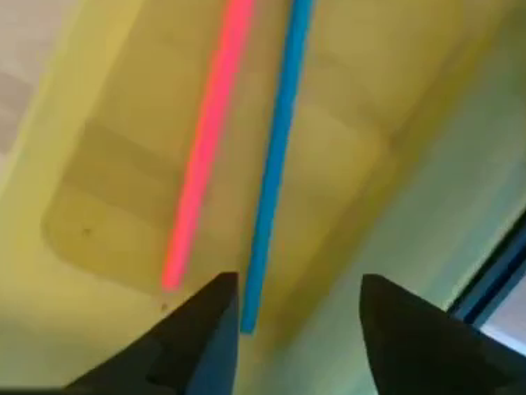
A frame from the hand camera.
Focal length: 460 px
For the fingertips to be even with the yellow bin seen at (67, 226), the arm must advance 6.6 cm.
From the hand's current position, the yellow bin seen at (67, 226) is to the left.
